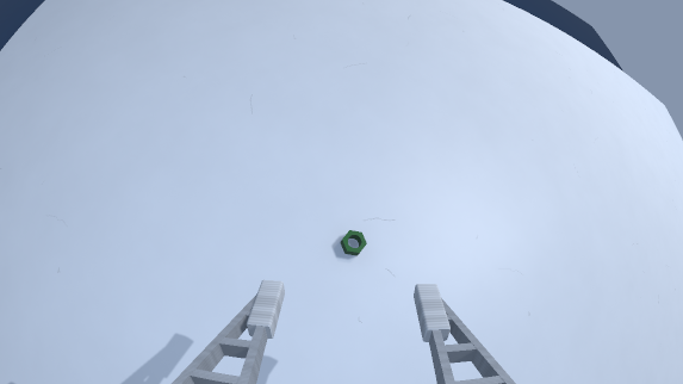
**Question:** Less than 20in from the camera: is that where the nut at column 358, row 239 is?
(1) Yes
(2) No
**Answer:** 1

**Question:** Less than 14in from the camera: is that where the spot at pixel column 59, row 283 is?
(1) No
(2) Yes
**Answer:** 2

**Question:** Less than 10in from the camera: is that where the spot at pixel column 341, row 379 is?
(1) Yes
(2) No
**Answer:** 1

